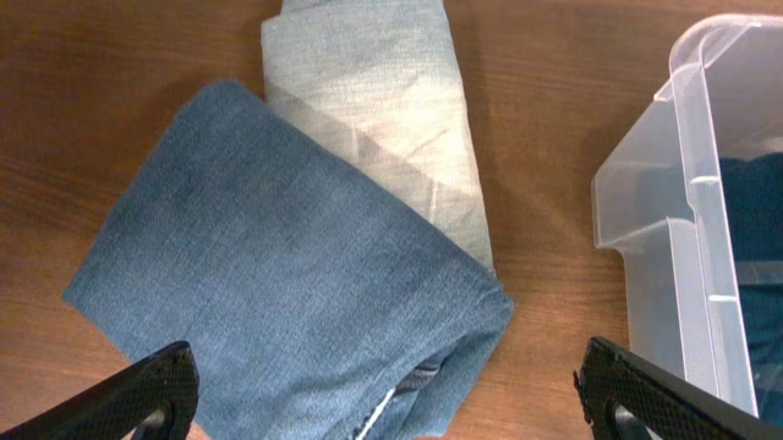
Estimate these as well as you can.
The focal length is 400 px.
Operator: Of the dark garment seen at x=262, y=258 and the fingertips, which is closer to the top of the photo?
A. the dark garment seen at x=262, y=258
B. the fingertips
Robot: A.
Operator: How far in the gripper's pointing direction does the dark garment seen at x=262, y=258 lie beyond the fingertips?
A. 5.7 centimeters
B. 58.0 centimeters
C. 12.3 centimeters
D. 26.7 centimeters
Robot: C.
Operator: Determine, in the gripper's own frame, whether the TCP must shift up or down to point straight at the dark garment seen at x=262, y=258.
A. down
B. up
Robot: A.
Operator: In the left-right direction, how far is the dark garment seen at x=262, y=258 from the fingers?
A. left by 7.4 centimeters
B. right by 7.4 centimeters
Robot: A.
